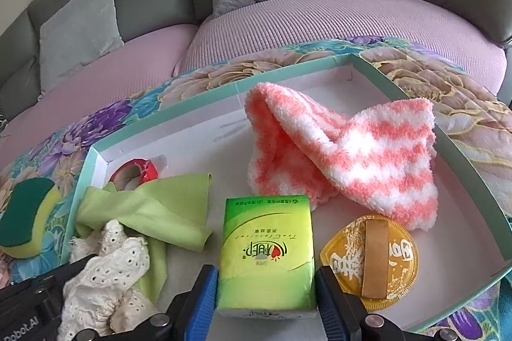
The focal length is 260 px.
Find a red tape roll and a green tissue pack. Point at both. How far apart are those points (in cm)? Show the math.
Red tape roll: at (137, 170), depth ≈ 21.2 cm
Green tissue pack: at (268, 247), depth ≈ 12.6 cm
Offset across the image ≈ 12.6 cm
Depth offset = 21.2 − 12.6 = 8.6 cm
Straight-line distance = √(offset across the image² + depth offset²) = √(12.6² + 8.6²) = 15.3 cm
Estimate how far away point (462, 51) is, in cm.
35.7
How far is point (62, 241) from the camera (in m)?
0.202
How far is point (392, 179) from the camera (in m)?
0.135
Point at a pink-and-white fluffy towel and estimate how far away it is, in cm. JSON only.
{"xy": [343, 159], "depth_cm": 12.7}
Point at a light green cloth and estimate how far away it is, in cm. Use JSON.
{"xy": [150, 210], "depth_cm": 15.4}
